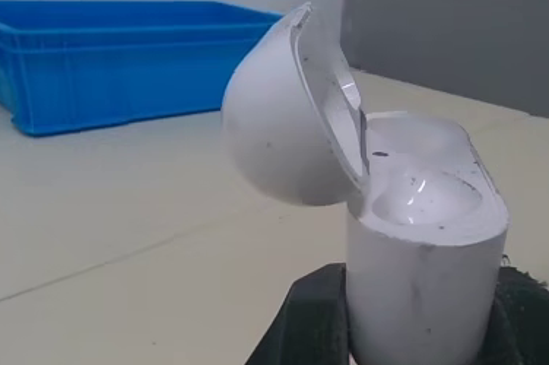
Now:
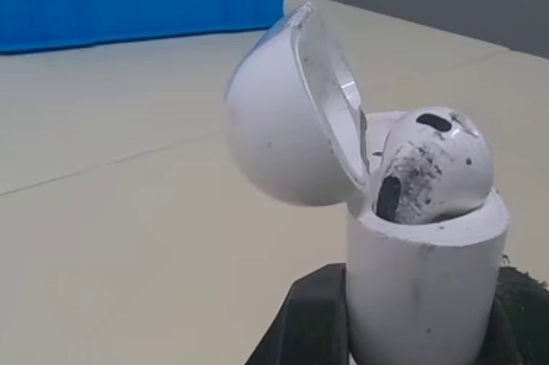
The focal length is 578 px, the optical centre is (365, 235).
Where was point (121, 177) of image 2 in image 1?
[160, 263]
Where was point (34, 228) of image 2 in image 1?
[78, 321]
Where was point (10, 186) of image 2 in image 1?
[54, 275]
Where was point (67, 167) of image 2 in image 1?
[107, 253]
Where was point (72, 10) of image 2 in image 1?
[106, 92]
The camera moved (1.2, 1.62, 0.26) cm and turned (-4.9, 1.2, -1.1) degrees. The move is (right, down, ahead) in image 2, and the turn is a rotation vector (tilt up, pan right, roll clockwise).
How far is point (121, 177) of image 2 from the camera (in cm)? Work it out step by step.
Same point in image 1: (160, 263)
Lens distortion: small
With the camera's turn undone = (160, 263) rotated by (4.9, -1.2, 1.1) degrees = (146, 209)
Parallax in y = 209 − 177 = 32 px
Pixels from centre = 209 − 235 = -26 px
Depth = (focal length × move down − pixels from centre × move ahead) ÷ parallax = (578 × 1.62 − (-26) × 0.26) ÷ 32 = (936.36 − (-6.76)) ÷ 32 = 943.12 ÷ 32 = 29.5 cm
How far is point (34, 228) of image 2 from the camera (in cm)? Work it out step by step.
Same point in image 1: (78, 321)
Lens distortion: too large to triangulate
Depth by eye ≈ 24.4 cm
